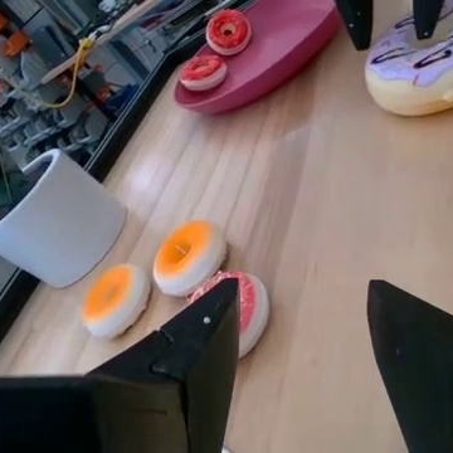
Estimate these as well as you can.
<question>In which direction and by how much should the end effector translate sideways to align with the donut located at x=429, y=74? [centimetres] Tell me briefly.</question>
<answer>Around 6.8 cm to the right.</answer>
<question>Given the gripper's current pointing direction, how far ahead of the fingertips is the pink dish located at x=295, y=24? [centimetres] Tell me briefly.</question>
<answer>Something like 35.3 cm.</answer>
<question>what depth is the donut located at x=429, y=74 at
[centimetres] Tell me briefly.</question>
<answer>Depth: 19.9 cm.</answer>
